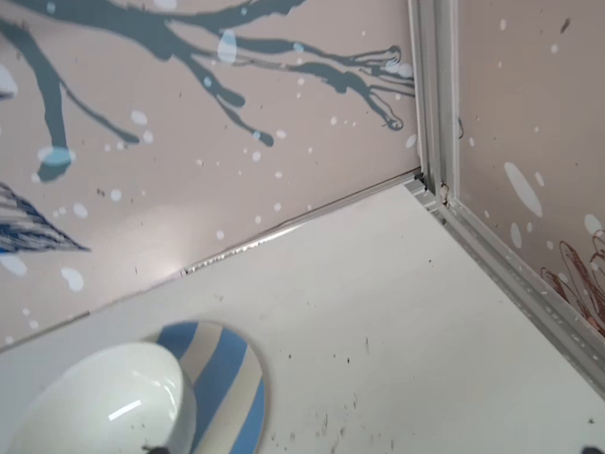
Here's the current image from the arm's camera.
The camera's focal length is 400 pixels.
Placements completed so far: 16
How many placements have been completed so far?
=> 16 placements have been completed so far.
What's the camera's distance to the white bowl near (99, 418) in cm?
=> 32.6
what depth is the blue-striped plate near (237, 377) at
Measure in cm.
=> 35.6
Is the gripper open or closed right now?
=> I can't tell, because too little of the gripper is in view, with only small dark bits at the bottom edge.
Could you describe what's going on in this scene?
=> A white surface with scattered dark marks sits in a corner between two pinkish-beige walls decorated with pale spots and drawn shapes, including dark branches. At the lower left, a white bowl sits by a round, flat blue-and-cream striped item. Grey framing runs along the corner and the right-hand edge.
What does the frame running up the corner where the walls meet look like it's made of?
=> Grey metal, possibly aluminium.
